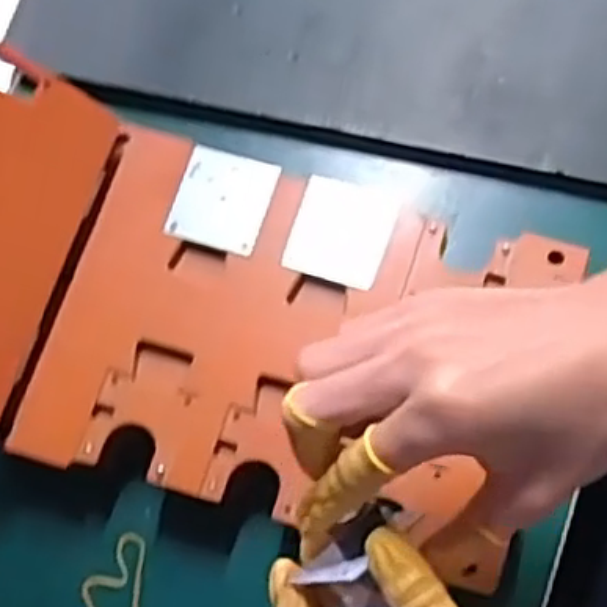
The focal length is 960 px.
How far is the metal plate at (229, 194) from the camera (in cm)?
47.3
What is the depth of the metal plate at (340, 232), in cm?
46.4
